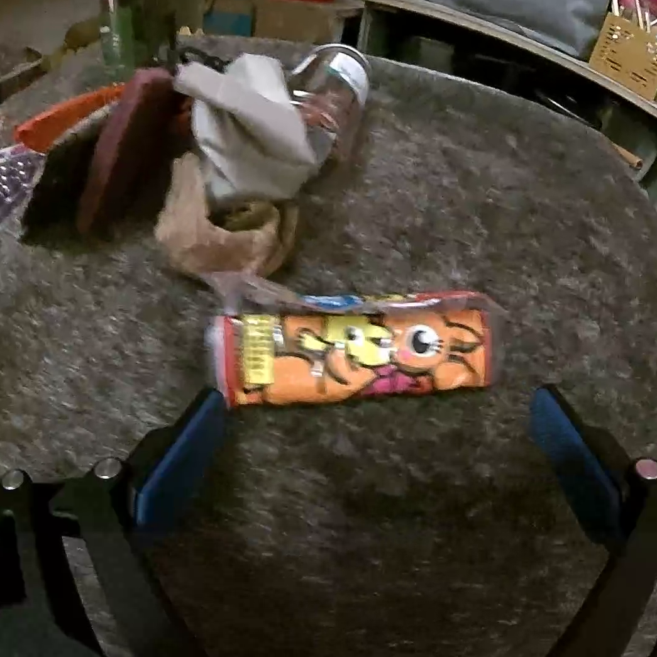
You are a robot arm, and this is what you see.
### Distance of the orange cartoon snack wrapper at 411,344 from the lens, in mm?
131 mm

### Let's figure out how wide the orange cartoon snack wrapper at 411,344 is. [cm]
3.4 cm

